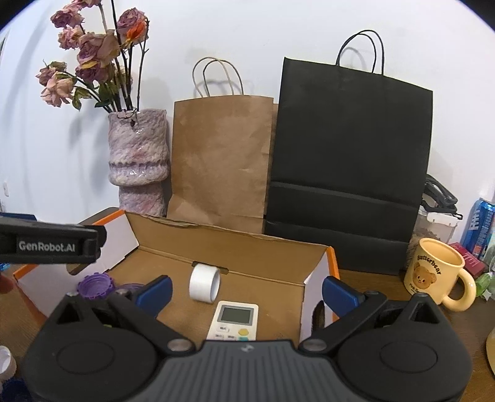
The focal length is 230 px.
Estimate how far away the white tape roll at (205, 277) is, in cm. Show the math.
Real span ≈ 4.5 cm
Edges: (200, 301), (209, 265)
Apparent span = √((209 - 200)² + (301 - 265)²) = 37 px
Depth = focal length × real span / apparent span = 230 × 4.5 / 37 = 28.0 cm
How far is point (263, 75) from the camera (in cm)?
38.5
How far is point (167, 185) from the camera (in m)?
0.49
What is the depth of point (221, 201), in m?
0.42
